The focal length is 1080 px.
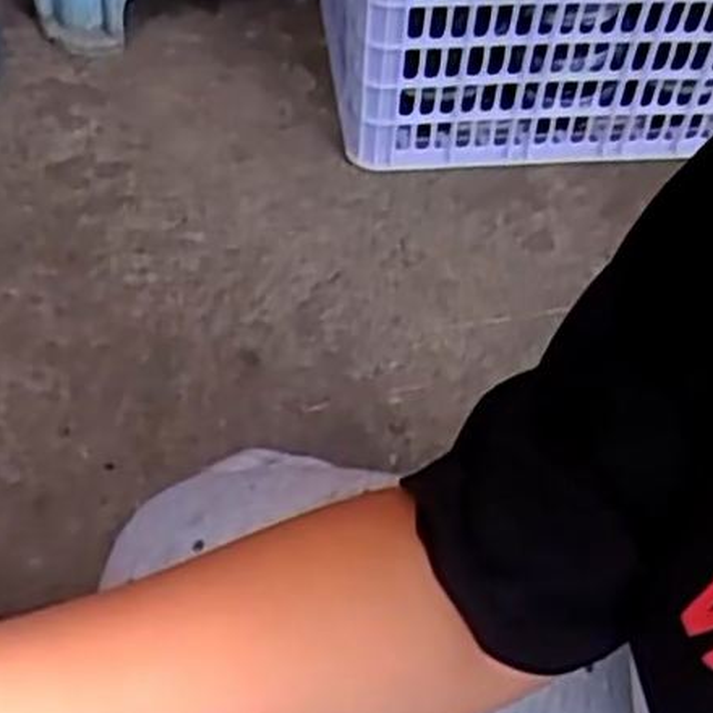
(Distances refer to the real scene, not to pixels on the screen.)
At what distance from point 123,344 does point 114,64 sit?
1.360 feet

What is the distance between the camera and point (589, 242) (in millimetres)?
1088

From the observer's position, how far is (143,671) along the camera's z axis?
0.298m

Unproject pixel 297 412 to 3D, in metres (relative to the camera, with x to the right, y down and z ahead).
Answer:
(-0.051, 0.048, 0.943)

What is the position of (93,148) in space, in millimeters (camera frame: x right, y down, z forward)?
(-275, -218, 1130)

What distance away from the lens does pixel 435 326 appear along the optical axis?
40.27 inches

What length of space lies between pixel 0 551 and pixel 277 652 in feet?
1.958

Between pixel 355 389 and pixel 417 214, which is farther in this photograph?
pixel 417 214

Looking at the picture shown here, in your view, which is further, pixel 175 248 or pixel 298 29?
pixel 298 29

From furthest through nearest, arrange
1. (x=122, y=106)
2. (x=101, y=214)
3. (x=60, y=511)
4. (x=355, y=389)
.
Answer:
(x=122, y=106) > (x=101, y=214) > (x=355, y=389) > (x=60, y=511)

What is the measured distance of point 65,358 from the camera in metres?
0.977

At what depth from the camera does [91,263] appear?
3.408 ft

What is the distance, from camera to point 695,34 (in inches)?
41.97

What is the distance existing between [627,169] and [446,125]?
20.9 centimetres

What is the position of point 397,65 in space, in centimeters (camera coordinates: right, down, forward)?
(4.0, -28.4, 104.0)

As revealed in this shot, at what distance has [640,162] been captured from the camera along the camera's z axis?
1.164 meters

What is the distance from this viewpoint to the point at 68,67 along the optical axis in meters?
1.245

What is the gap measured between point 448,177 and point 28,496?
0.535 meters

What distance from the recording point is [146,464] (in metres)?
0.911

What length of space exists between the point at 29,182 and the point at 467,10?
0.470 meters

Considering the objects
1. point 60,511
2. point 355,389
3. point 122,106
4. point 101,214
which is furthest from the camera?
point 122,106

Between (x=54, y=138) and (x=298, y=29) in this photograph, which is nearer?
(x=54, y=138)
